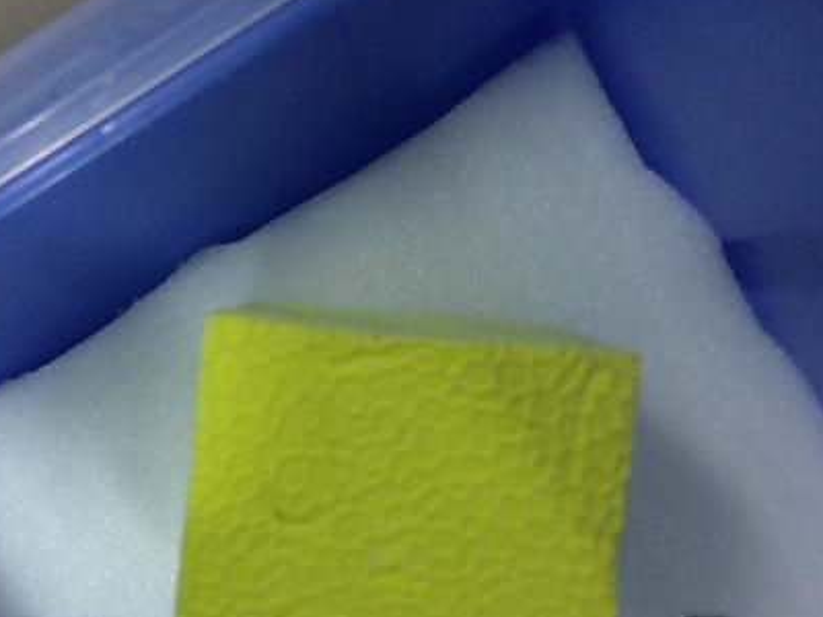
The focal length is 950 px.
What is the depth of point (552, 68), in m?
0.188
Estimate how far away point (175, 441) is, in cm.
19.1
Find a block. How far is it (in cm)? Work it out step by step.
Position in the image: (406, 523)
Opposite edges: (187, 515), (615, 560)
Span in pixels = √((615 - 187)² + (560 - 515)²) = 430 px
Physical span ≈ 5.7 cm
Depth = focal length · physical span / span in pixels = 950 · 5.7 / 430 = 12.6 cm
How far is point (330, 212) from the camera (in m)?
0.192
